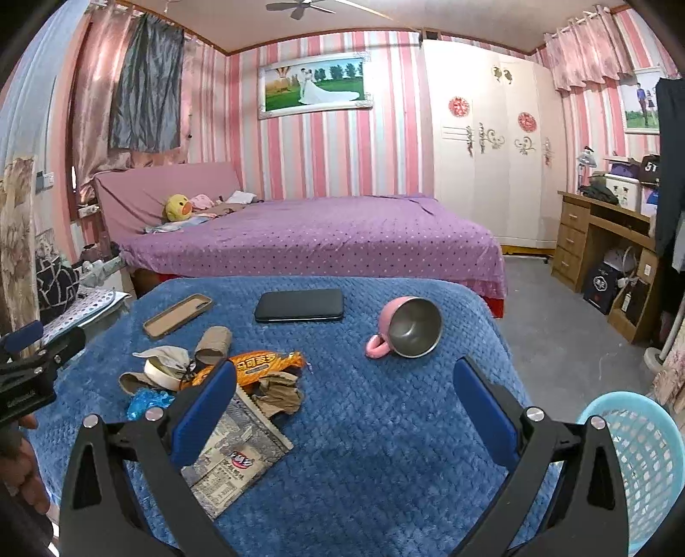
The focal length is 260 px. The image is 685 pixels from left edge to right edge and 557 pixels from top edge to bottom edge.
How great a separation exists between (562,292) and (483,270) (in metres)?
1.190

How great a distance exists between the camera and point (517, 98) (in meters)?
1.679

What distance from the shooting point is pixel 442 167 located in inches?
82.41

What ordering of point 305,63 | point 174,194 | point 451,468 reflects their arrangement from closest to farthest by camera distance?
point 451,468, point 174,194, point 305,63

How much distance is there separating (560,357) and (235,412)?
134.5cm

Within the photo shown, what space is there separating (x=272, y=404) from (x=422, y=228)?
1011 millimetres

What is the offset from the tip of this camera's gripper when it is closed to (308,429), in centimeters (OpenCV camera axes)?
(-3.7, 11.4, 10.9)

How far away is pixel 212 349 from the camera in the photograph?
322 mm

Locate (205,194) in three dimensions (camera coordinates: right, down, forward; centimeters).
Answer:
(-137.5, -86.5, 227.7)

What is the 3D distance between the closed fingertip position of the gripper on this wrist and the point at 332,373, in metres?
0.203

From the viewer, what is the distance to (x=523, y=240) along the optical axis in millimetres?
2205

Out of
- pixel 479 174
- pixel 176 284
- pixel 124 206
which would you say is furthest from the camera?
pixel 479 174

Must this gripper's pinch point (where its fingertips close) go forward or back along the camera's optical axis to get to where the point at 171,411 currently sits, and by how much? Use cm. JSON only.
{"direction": "back", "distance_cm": 6.4}

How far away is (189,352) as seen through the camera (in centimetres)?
34.9

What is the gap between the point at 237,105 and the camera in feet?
8.357

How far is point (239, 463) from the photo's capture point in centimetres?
17.9

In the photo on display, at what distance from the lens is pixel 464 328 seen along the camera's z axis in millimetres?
372

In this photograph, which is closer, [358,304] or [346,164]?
[358,304]

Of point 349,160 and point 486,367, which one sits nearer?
point 486,367

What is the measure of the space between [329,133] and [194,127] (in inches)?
59.18

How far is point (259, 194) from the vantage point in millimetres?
2991

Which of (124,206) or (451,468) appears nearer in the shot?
(451,468)

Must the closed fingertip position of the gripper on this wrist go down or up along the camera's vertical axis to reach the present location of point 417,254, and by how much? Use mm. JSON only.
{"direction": "up", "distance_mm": 144}

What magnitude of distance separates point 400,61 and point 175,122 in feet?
7.953

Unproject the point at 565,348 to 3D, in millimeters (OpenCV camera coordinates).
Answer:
(1117, 338, 942)

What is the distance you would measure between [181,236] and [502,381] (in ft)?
5.269

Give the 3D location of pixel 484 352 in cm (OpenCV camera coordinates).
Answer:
(19.5, 9.8, 31.8)
